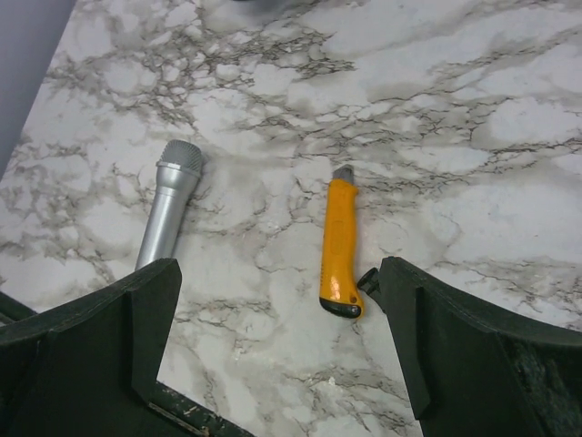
1. Is the microphone near (178, 164) positioned to the left of the end effector?
A. Yes
B. No
A
2. Which way — right or left — should the gripper move to back off from the orange utility knife near (340, 298)?
A. left
B. right
A
3. Picture-wise, does getting the orange utility knife near (340, 298) to the microphone near (178, 164) require moving it down or up?
A. up
B. down
A
